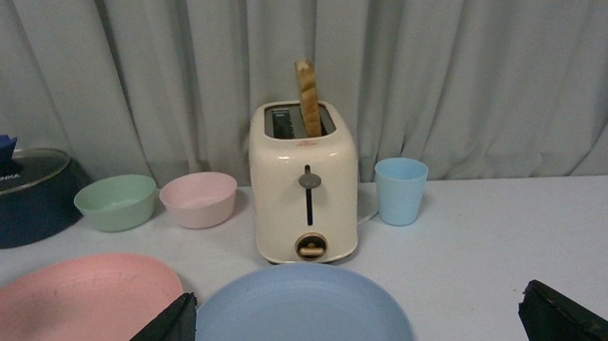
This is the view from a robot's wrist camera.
Q1. Does the pink plate near (60,320) lie to the right of the gripper in the frame?
[A] Yes [B] No
A1. [B]

Q2. The gripper should back off from the toaster; which way should it move sideways?
[A] right [B] left
A2. [A]

Q3. Which direction in the image, down or up, should the toaster be moved toward the pink plate near (60,320)?
[A] up [B] down
A3. [B]

